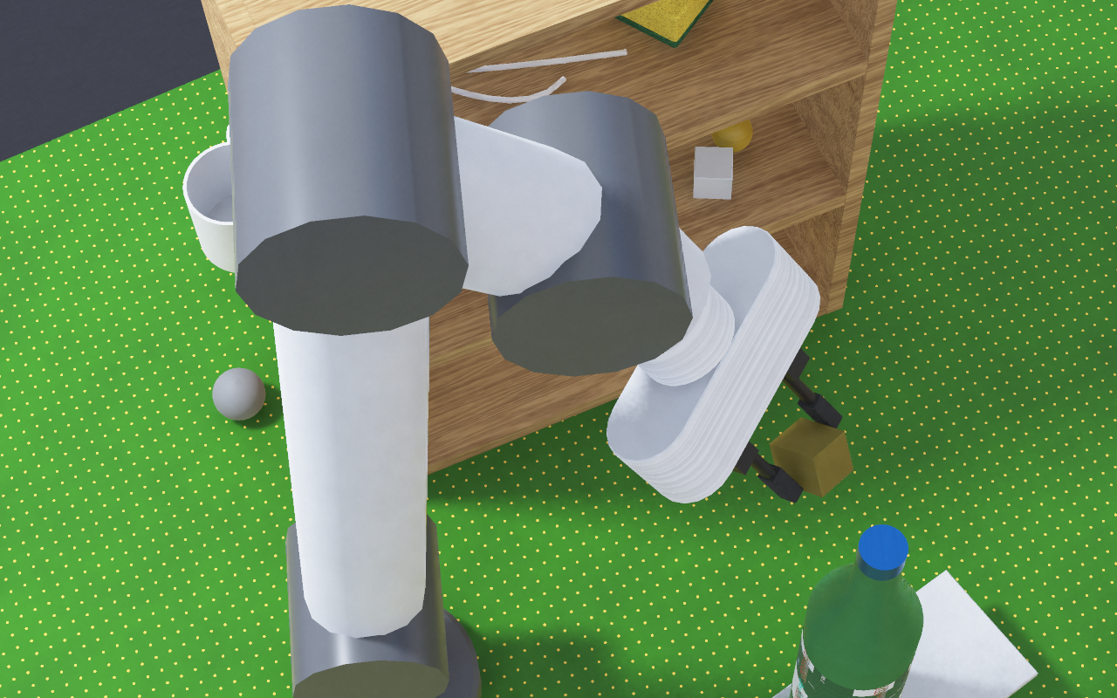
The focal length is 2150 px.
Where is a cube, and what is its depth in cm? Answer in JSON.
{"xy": [713, 173], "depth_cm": 160.5}
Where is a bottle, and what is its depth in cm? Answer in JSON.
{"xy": [860, 625], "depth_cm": 135.9}
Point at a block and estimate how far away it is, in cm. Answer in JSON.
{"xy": [812, 455], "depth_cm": 132.1}
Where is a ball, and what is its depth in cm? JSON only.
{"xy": [238, 393], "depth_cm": 172.5}
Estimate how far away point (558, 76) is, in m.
1.478
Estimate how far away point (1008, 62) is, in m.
1.906
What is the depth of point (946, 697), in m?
1.567
